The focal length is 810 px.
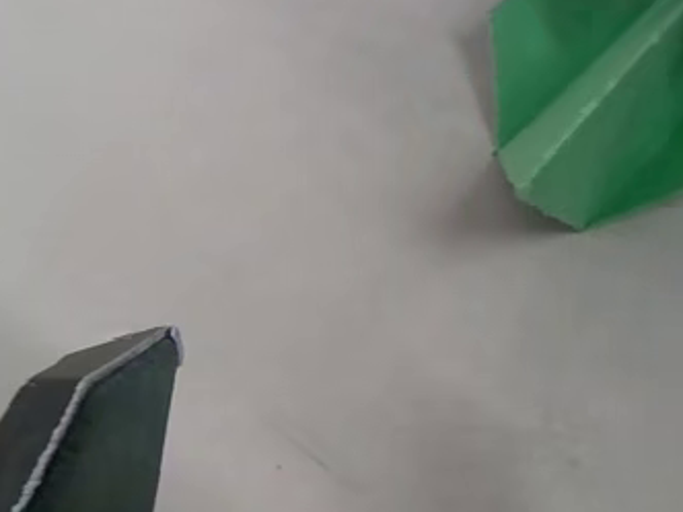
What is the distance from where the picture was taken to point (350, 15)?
0.229 meters

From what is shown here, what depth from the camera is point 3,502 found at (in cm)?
6.3

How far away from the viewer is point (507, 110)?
8.25 inches

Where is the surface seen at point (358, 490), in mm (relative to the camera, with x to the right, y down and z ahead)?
(3, 44, 149)

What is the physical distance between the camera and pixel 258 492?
0.146 metres

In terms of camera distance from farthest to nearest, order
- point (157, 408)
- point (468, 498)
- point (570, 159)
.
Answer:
point (570, 159) > point (468, 498) > point (157, 408)

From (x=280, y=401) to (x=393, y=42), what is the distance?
0.364 ft

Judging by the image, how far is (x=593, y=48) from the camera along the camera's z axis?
0.214 meters

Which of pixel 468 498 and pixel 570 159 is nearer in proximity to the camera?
pixel 468 498

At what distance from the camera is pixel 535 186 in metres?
0.172

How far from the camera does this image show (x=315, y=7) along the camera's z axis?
22.9 centimetres

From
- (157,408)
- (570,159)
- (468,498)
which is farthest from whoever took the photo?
(570,159)

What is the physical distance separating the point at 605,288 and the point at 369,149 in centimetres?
6.6

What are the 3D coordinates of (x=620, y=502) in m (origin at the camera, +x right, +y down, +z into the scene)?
(0.053, 0.047, 0.150)

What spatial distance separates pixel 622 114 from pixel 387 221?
0.196 feet

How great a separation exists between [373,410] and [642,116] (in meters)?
0.098

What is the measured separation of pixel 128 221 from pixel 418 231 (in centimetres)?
6.5

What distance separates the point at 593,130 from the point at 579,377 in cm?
5.6

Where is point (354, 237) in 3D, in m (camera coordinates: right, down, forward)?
(0.003, -0.004, 0.185)

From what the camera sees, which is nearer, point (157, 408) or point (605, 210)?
point (157, 408)

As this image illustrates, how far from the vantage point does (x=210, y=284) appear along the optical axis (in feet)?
0.574

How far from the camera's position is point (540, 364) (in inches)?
6.63
